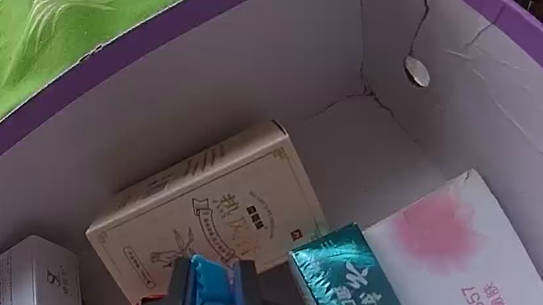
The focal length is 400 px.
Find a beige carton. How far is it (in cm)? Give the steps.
Location: (241, 199)
Opposite edges: (109, 269), (307, 175)
Size in the image = sqrt((307 - 109)^2 + (269 - 175)^2) = 219 px
Physical size ≈ 9.6 cm
Depth = focal length * physical size / size in the image = 400 * 9.6 / 219 = 17.5 cm
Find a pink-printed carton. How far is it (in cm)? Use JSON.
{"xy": [458, 267], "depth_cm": 14.3}
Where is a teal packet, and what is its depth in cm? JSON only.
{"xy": [346, 288], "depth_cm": 14.4}
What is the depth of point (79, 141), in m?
0.172
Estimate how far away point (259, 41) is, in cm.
17.1
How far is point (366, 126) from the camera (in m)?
0.223
